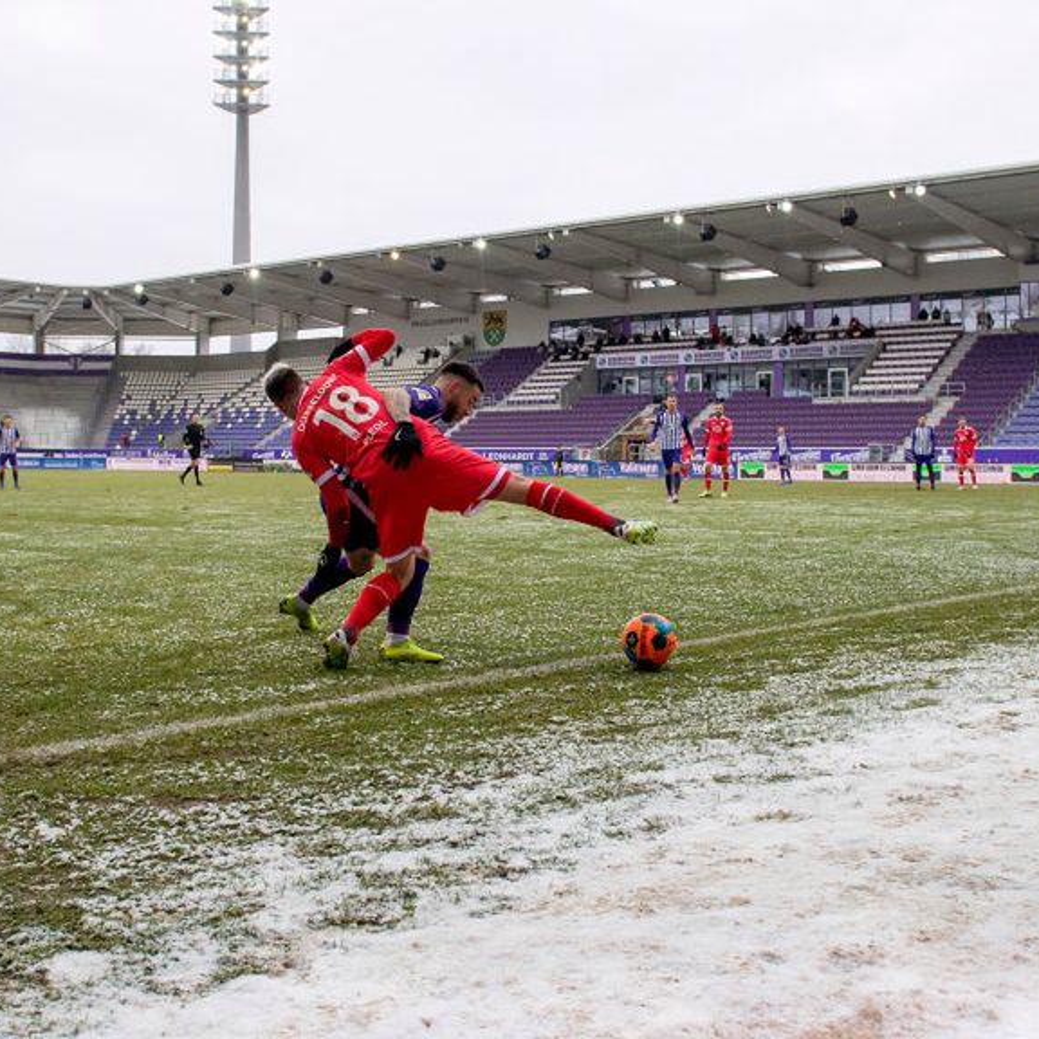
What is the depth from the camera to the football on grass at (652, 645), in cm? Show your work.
Edges: (649, 612), (649, 671)
True size across the view ≈ 26.8 cm
Size in the image = 671 − 612 = 59 px
Focal length ≈ 1260 px
Depth = focal length × true size / size in the image = 1260 × 26.8 / 59 = 572.3 cm
